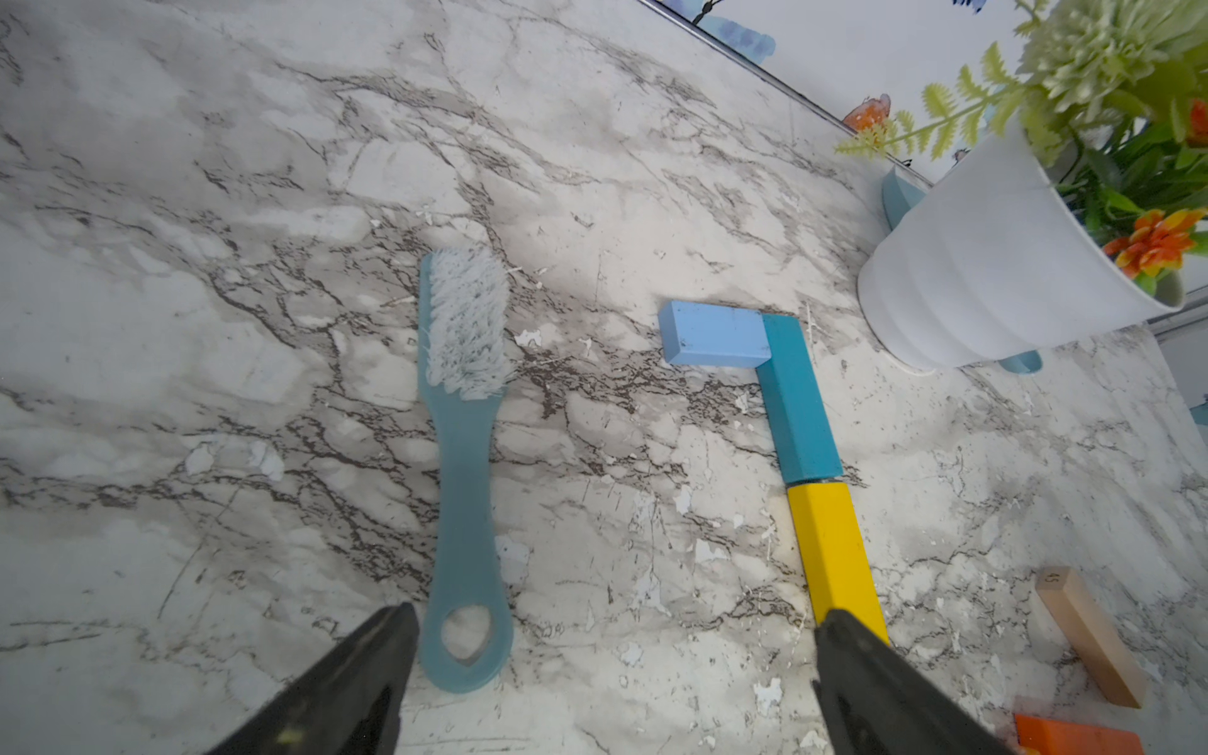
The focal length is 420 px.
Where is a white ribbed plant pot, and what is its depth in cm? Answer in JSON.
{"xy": [988, 279], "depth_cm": 23.2}
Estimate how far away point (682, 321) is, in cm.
22.1
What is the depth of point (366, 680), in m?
0.08
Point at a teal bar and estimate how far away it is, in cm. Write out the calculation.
Location: (803, 438)
Endpoints: (774, 315), (814, 481)
Span in the image = sqrt((814 - 774)^2 + (481 - 315)^2) = 171 px
True span: about 9.0 cm
Depth = focal length * true span / span in the image = 420 * 9.0 / 171 = 22.1 cm
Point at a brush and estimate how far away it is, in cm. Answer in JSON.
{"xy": [463, 276], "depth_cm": 18.3}
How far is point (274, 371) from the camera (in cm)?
15.7
